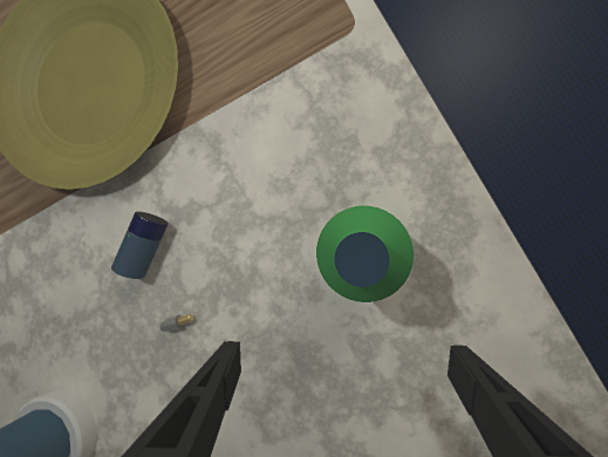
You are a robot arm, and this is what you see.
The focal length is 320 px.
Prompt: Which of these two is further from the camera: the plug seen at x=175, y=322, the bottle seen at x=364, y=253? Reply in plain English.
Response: The farther one is the plug.

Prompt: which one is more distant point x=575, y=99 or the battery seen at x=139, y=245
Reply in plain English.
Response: Point x=575, y=99 is the more distant one.

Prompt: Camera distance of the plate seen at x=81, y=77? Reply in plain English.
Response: Its depth is about 36.6cm.

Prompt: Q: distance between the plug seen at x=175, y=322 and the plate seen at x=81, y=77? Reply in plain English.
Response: It's about 29.8cm.

